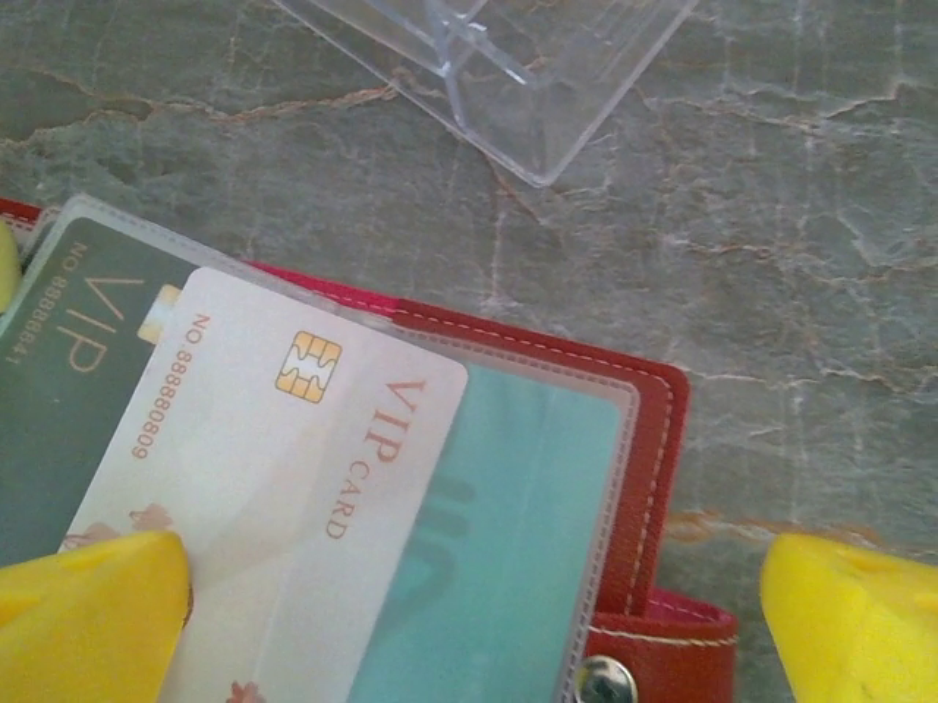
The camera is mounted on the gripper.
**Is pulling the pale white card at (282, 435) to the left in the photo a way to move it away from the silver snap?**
yes

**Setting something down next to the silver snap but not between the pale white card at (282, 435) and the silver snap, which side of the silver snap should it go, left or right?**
right

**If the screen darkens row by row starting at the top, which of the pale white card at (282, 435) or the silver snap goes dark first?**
the pale white card

